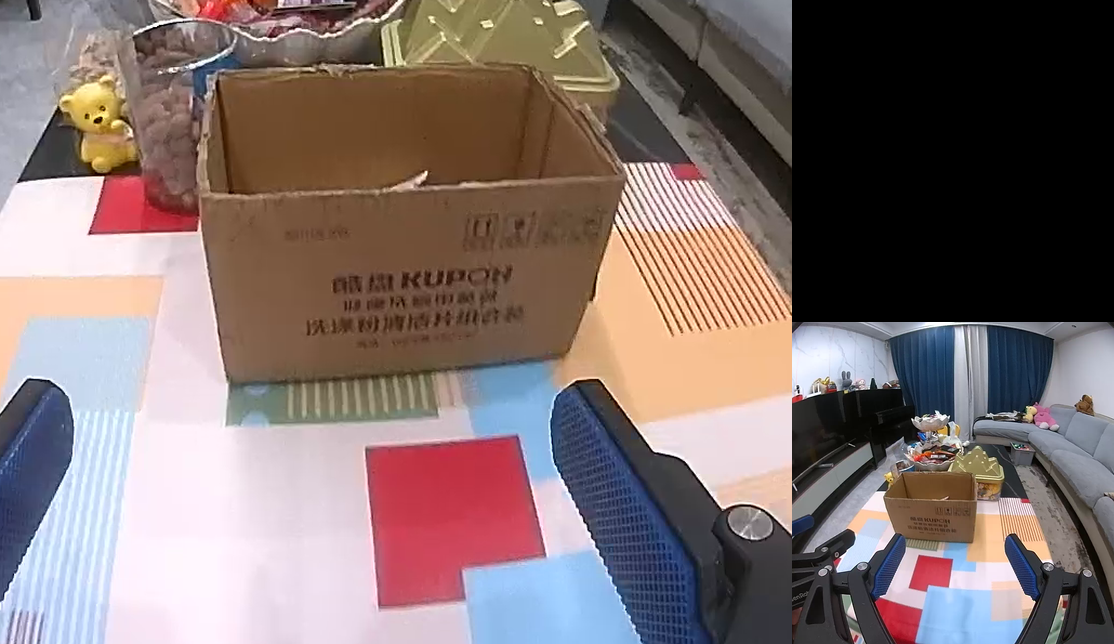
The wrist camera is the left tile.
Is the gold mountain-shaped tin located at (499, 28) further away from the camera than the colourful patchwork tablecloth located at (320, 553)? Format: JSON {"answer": true}
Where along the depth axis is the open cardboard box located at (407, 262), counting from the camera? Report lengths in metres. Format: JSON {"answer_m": 0.357}
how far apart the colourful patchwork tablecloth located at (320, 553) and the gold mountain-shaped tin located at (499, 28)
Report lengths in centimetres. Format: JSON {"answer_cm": 41.1}
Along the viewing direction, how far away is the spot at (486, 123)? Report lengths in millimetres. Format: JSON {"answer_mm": 465}
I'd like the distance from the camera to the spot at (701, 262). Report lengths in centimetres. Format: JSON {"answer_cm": 53.4}
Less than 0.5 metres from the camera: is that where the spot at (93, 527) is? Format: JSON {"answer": true}
